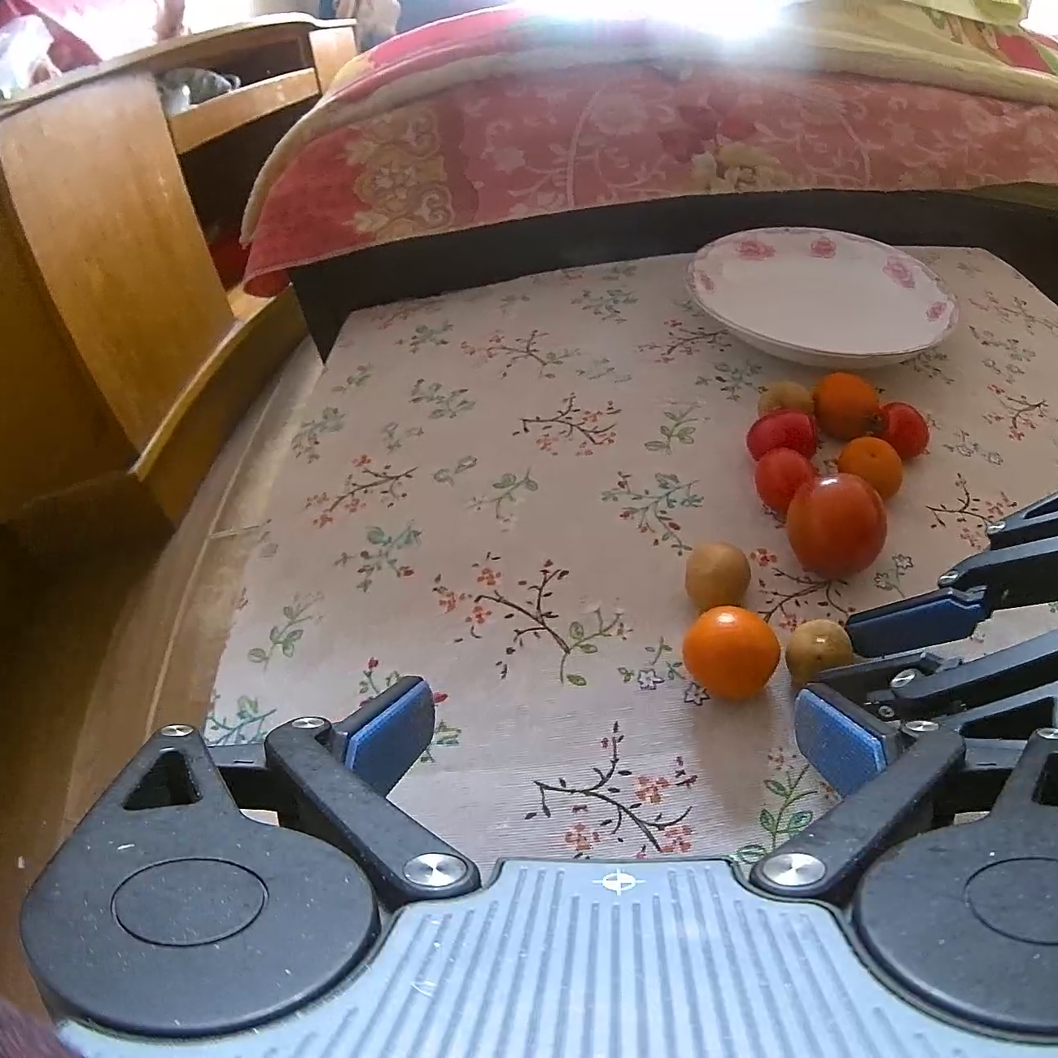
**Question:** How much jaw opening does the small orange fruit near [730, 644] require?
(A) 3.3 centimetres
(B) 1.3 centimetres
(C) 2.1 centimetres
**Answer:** A

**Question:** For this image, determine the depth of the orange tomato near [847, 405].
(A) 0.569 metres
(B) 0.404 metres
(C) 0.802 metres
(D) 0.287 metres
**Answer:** D

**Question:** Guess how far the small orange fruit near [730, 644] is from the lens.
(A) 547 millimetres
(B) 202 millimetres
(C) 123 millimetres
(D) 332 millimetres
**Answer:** B

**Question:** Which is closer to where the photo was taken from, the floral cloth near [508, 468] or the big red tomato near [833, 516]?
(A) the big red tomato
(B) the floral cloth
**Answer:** A

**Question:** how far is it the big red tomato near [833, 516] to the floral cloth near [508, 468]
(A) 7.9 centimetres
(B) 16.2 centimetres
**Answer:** B

